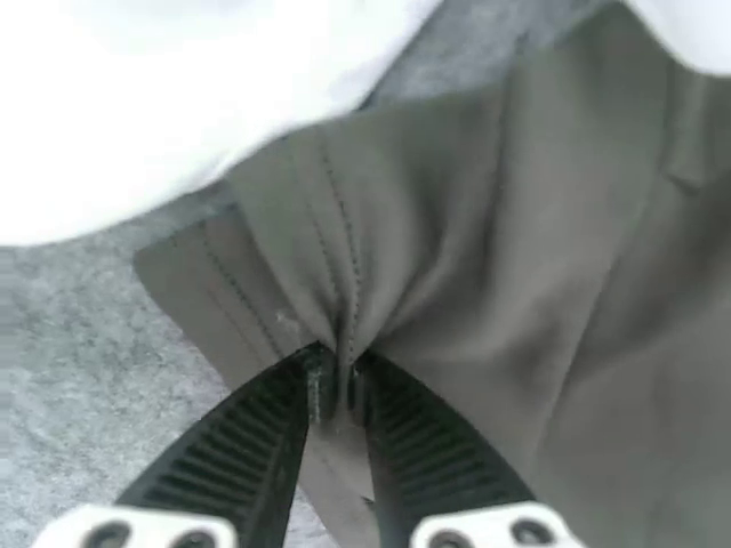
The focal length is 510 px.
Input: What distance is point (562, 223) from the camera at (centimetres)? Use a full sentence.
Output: From the viewpoint of this photo, point (562, 223) is 10.7 centimetres away.
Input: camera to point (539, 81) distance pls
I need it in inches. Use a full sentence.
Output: In camera coordinates, point (539, 81) has a depth of 3.8 inches.
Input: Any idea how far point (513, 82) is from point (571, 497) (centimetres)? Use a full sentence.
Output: A straight line from point (513, 82) to point (571, 497) would be 12.0 centimetres long.
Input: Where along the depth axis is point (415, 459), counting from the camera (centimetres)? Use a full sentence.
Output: In camera coordinates, point (415, 459) has a depth of 9.2 centimetres.
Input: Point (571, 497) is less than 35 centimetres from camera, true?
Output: yep
